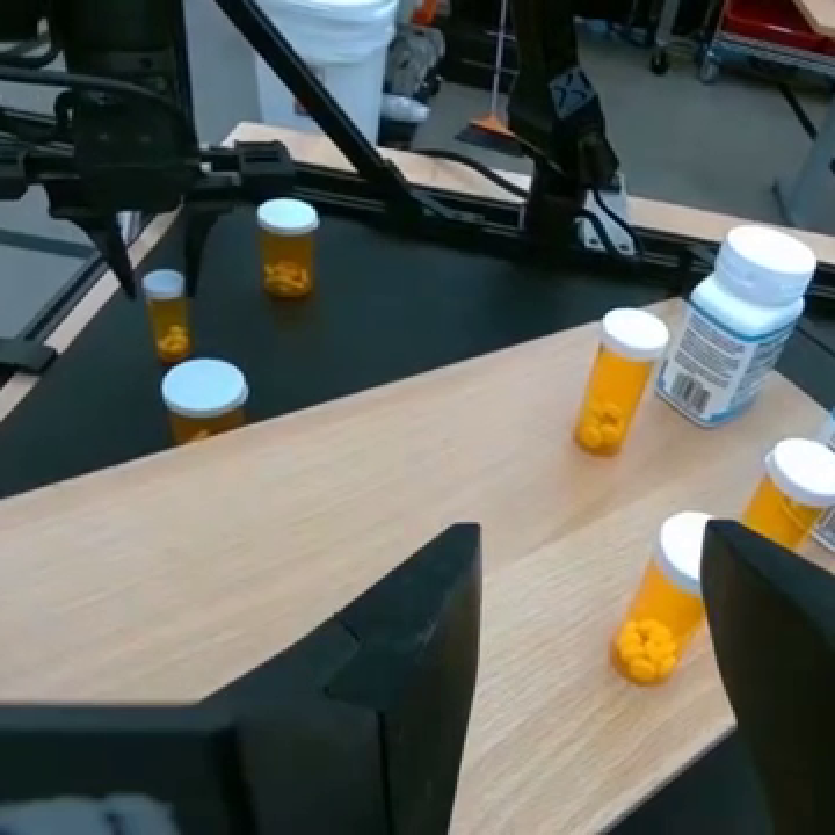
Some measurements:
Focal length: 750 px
Sliding the round white cap at [202, 386] straight sideways in the image until it meets the white bottle at [743, 309], which direction would it travel: left or right?
1: right
2: left
1
Measuring each object's horizontal distance from the right edge of the image, which is farther, the white bottle at [743, 309] or the round white cap at [202, 386]?
1: the round white cap
2: the white bottle
1
